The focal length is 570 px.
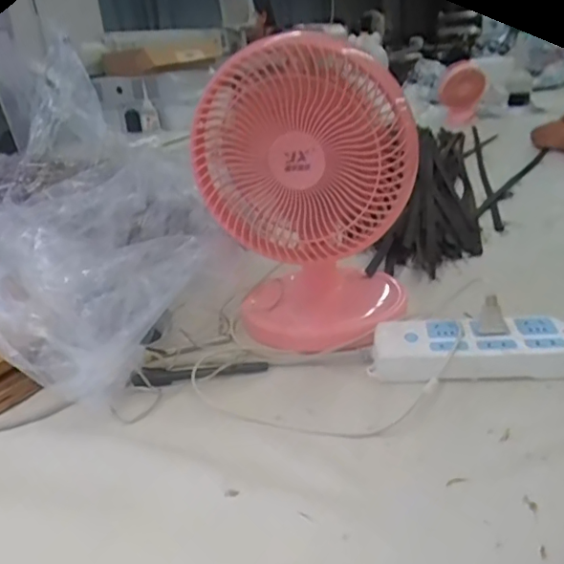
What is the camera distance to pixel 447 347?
52.6 cm

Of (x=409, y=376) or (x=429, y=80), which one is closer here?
(x=409, y=376)

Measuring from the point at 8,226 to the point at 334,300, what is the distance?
0.374 meters

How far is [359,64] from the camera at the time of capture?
1.601 feet

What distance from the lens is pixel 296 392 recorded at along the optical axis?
20.82 inches

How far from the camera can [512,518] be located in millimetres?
372

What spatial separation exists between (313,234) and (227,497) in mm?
269

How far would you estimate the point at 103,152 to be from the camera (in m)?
0.795

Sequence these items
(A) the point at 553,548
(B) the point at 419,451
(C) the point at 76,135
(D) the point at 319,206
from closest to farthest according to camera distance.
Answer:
(A) the point at 553,548 → (B) the point at 419,451 → (D) the point at 319,206 → (C) the point at 76,135

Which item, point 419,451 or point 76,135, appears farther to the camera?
point 76,135

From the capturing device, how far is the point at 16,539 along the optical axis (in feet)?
1.305

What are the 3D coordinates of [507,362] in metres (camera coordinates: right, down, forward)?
(0.202, 0.072, 0.508)

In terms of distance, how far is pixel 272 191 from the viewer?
1.889ft

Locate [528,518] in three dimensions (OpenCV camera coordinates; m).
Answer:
(0.161, 0.155, 0.372)

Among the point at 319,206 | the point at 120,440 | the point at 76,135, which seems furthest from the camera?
the point at 76,135

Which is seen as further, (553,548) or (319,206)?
(319,206)

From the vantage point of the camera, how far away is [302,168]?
549mm

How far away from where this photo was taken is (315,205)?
56.0 cm

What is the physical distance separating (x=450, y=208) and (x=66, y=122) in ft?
2.008

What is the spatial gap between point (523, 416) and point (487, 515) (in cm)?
11.1

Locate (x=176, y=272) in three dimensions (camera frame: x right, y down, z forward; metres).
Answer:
(-0.104, -0.009, 0.558)

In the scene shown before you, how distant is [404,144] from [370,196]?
2.35 inches

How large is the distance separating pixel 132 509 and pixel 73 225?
37.7cm
